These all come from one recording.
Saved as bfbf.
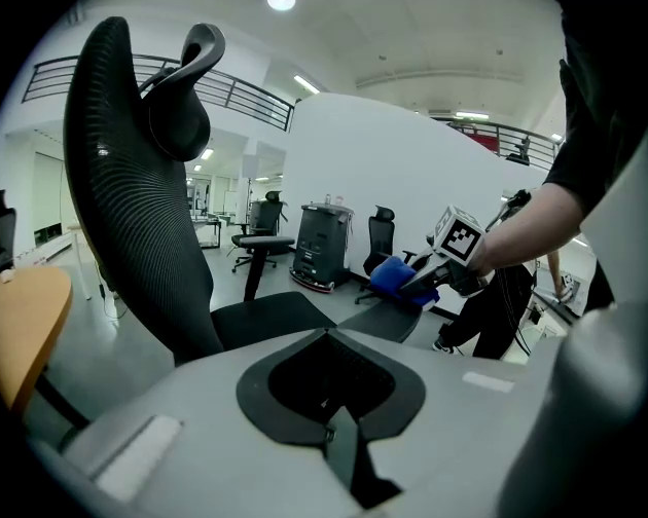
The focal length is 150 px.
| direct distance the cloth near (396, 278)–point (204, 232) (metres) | 3.89 |
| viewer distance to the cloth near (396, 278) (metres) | 0.30 |
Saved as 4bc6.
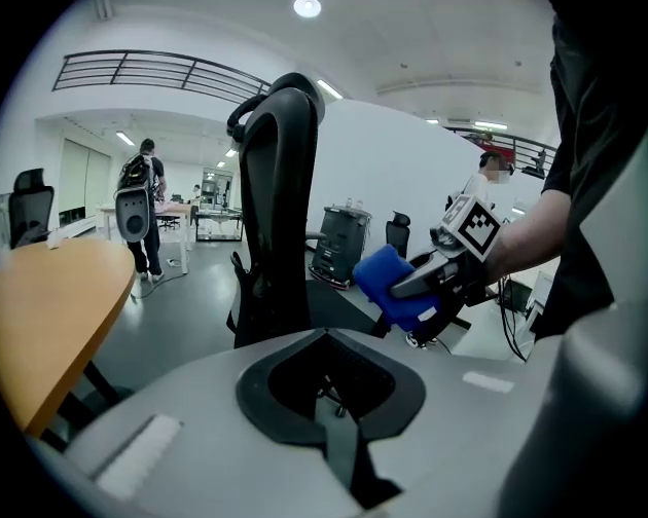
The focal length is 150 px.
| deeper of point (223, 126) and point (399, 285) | point (223, 126) |
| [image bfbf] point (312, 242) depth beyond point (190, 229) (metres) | 1.50 |
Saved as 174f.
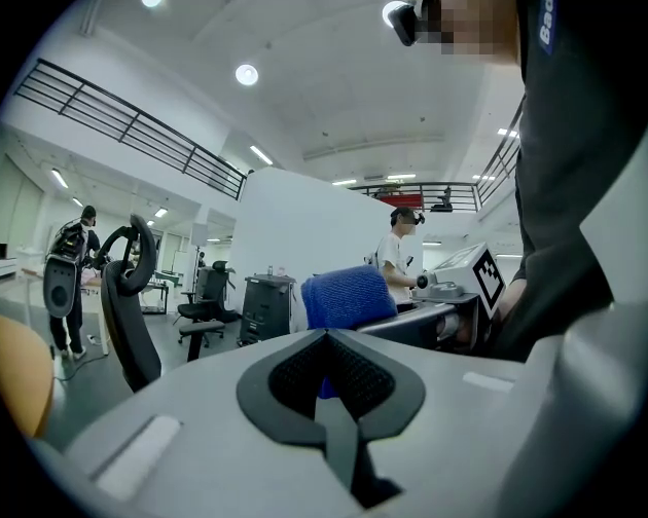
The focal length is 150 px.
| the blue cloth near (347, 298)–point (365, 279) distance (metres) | 0.03 |
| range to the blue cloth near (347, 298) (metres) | 0.14 |
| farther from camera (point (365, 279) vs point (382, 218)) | point (382, 218) |
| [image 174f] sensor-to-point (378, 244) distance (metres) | 2.11 |
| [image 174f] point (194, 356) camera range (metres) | 0.58 |
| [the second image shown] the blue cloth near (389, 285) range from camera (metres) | 0.23 |
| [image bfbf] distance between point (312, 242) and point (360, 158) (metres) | 1.53 |
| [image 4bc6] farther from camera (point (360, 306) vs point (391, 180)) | point (391, 180) |
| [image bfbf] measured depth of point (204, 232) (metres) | 2.92 |
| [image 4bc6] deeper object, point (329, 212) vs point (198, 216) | point (198, 216) |
